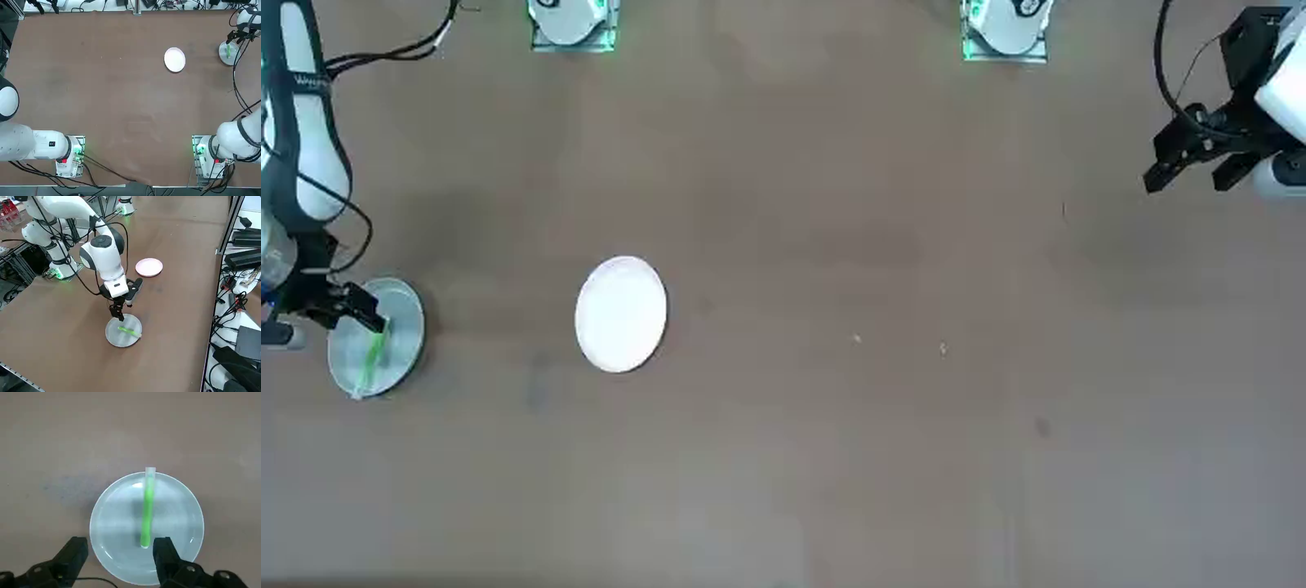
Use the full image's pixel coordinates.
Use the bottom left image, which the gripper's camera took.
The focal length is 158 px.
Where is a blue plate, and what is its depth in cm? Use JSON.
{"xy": [110, 514], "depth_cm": 26.2}
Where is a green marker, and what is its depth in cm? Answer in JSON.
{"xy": [146, 510], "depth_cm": 25.6}
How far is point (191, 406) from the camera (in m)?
0.27
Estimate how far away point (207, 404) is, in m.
0.27
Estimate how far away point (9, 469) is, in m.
0.26
